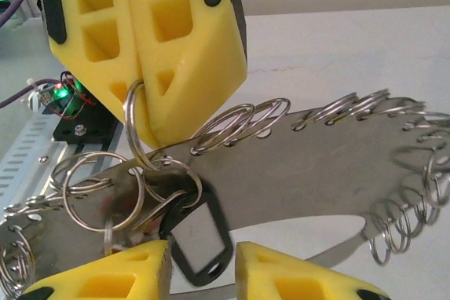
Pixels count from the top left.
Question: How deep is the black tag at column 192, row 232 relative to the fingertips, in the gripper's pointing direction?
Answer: Approx. 0.7 cm.

